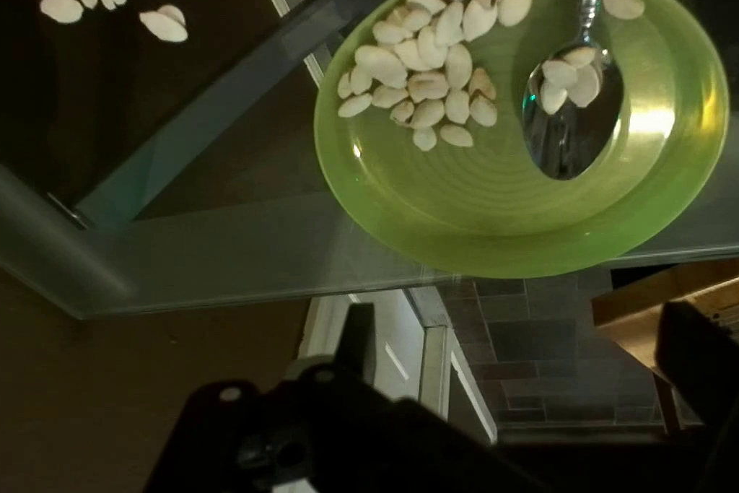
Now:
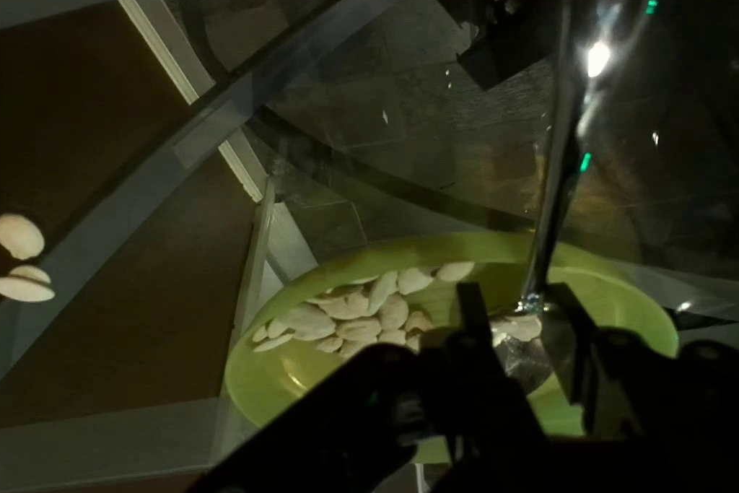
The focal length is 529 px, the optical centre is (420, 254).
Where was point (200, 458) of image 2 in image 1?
[289, 280]
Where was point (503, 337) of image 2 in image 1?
[562, 97]
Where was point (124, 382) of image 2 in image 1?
[233, 170]
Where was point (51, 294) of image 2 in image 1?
[185, 34]
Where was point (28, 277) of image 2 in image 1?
[170, 15]
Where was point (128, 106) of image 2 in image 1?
out of view
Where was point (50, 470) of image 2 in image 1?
[170, 282]
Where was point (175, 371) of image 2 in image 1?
[274, 158]
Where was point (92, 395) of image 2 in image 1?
[207, 185]
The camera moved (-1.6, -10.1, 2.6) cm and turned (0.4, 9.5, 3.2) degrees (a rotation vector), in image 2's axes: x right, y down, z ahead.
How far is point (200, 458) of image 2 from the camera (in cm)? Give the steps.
In image 1: (289, 280)
Lens distortion: small
Without the rotation = (289, 280) rotated by (-0.4, -9.5, -3.2) degrees = (193, 296)
Parallax in y = 296 − 458 = -162 px
Pixels from centre = 296 − 254 = 42 px
Depth = (focal length × move down − pixels from centre × move ahead) / parallax = (529 × (-10.1) − 42 × 2.6) / (-162) = (-5342.9 − 109.2) / (-162) = -5452.1 / (-162) = 33.7 cm
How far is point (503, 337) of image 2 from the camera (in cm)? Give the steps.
In image 1: (562, 97)
Lens distortion: small
Without the rotation = (562, 97) rotated by (-0.4, -9.5, -3.2) degrees = (463, 100)
Parallax in y = 100 − 337 = -237 px
Pixels from centre = 100 − 254 = -154 px
Depth = (focal length × move down − pixels from centre × move ahead) / parallax = (529 × (-10.1) − (-154) × 2.6) / (-237) = (-5342.9 − (-400.4)) / (-237) = -4942.5 / (-237) = 20.9 cm
